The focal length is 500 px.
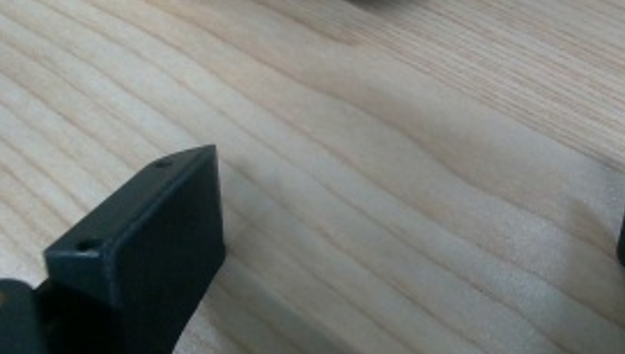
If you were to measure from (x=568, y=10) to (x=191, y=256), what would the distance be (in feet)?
0.365

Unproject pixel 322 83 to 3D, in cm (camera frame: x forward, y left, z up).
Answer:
(12.1, -0.3, 2.3)

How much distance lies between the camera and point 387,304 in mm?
95

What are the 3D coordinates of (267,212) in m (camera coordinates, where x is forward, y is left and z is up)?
(0.107, 0.009, -0.007)

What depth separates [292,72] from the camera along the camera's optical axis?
12.3cm

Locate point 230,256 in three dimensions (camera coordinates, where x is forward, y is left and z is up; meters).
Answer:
(0.104, 0.016, -0.016)

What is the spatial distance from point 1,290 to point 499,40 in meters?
0.112

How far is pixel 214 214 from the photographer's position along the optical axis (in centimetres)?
8.6

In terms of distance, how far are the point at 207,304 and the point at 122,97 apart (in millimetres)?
56

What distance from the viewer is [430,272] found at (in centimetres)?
9.7

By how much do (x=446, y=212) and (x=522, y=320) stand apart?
2.5 centimetres

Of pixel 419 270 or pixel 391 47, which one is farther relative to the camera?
pixel 391 47

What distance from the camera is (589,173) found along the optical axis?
0.338ft

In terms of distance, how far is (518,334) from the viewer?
0.295 ft

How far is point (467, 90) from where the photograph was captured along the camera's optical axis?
116mm

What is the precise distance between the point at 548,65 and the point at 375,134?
47 millimetres

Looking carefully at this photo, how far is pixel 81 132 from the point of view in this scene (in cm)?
12.1

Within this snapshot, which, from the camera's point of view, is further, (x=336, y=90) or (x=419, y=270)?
(x=336, y=90)

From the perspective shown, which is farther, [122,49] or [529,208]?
[122,49]

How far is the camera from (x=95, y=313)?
64mm

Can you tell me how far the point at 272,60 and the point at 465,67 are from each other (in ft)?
0.157
